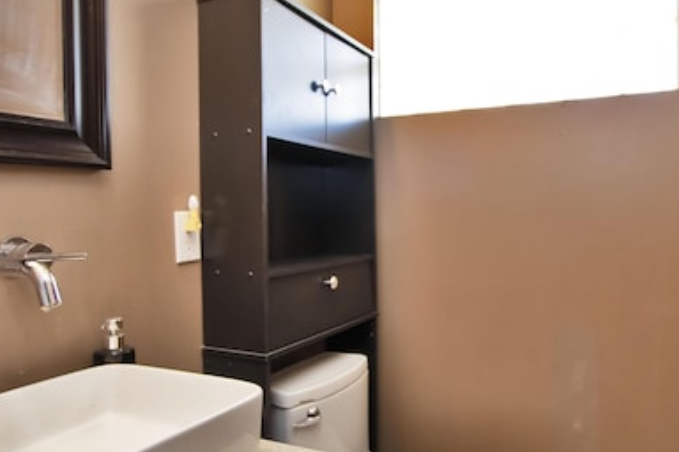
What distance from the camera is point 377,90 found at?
1.75 meters

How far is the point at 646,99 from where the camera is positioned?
1.37 m

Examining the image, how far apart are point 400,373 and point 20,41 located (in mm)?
1379

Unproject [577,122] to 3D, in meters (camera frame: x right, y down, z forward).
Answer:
(0.70, -0.30, 1.45)

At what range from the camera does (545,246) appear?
1.50 metres

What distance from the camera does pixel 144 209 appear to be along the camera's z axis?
1129 mm

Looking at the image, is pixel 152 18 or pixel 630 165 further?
pixel 630 165

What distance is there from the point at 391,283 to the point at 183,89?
902 mm

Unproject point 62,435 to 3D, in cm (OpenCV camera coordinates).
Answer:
(-45, 34, 87)

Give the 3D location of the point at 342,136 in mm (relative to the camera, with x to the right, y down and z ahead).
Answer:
(14, -266, 1532)

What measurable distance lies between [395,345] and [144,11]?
4.01 ft

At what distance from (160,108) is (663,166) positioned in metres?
1.31

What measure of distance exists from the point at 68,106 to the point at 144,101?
0.18 meters

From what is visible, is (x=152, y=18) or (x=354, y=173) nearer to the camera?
(x=152, y=18)

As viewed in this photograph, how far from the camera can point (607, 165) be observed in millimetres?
1419

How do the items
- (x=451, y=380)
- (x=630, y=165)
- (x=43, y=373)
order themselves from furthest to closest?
1. (x=451, y=380)
2. (x=630, y=165)
3. (x=43, y=373)

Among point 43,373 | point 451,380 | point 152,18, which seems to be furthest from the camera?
point 451,380

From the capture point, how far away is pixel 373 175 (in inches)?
68.3

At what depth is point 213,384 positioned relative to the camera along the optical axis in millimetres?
887

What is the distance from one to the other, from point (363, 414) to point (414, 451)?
347mm

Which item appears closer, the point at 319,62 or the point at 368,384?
the point at 319,62

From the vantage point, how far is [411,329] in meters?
1.71

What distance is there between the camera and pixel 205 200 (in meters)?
1.25
